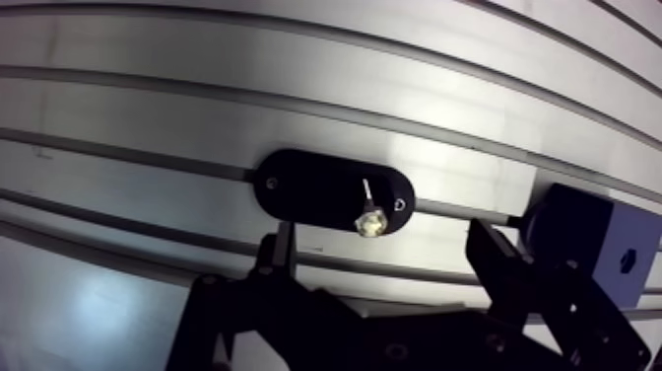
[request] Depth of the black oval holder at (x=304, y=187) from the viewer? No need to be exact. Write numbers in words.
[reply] Twenty-three centimetres.
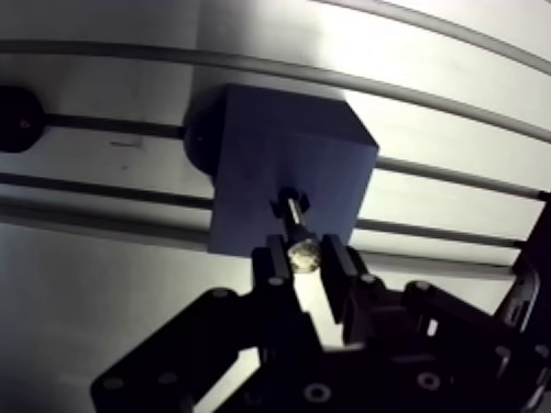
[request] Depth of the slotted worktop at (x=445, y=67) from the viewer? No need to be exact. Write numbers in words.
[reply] Twenty-five centimetres.
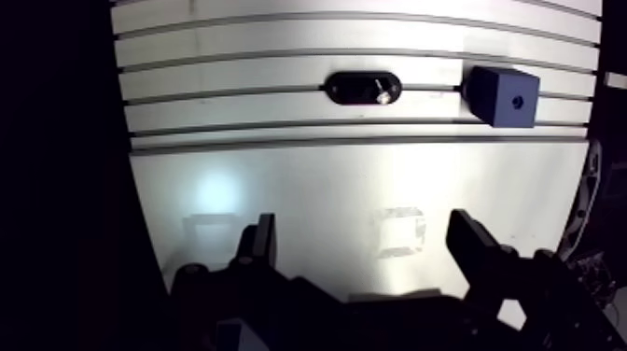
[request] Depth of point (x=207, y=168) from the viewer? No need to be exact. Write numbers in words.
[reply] Fifty-one centimetres.
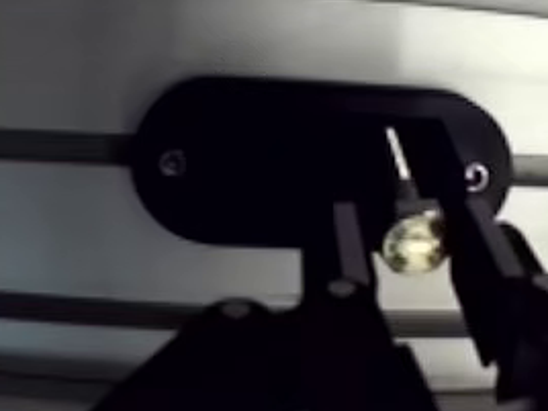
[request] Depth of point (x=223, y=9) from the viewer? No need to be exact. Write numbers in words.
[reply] Twenty centimetres.
